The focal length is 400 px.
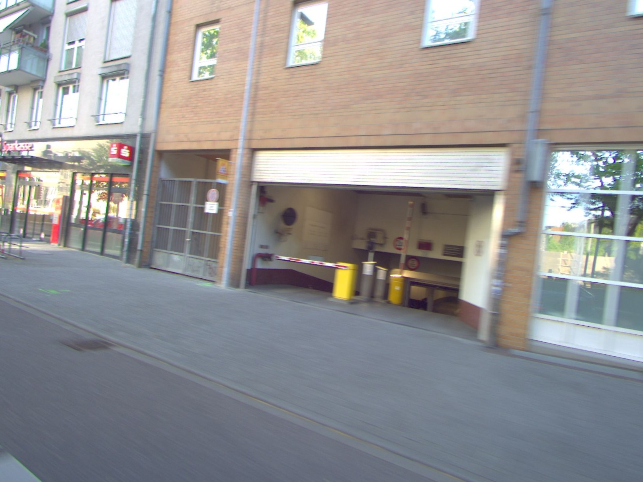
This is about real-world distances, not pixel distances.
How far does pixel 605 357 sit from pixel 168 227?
40.5 ft

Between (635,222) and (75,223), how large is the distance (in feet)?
61.5

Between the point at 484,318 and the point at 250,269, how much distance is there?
6876 millimetres

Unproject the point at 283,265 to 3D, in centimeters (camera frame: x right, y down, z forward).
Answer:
(-130, 84, 1385)

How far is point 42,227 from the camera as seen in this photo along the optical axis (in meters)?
17.6

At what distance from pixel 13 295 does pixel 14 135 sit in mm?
16162

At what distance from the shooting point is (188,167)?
1487 centimetres

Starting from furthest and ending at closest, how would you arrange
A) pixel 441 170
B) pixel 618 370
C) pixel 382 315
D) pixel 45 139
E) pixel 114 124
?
pixel 45 139
pixel 114 124
pixel 382 315
pixel 441 170
pixel 618 370

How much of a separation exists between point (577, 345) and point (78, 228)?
17.6m

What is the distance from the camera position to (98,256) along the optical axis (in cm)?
1459

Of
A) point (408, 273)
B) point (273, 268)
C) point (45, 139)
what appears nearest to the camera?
point (273, 268)

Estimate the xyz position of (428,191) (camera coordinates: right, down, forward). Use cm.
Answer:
(241, -108, 892)

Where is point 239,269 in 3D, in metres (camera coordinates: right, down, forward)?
(-2.35, 0.78, 11.47)

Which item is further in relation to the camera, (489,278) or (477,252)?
(477,252)

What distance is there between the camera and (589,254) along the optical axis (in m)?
7.23

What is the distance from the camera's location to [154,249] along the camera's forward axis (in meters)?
13.8

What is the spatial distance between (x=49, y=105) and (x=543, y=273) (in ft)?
65.6

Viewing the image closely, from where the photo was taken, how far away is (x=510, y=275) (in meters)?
7.65

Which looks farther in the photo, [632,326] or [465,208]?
[465,208]

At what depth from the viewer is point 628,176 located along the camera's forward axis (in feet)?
22.9

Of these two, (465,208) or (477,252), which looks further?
(465,208)

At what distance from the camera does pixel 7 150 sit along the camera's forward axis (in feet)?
57.7

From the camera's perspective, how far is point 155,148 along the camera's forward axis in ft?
44.9
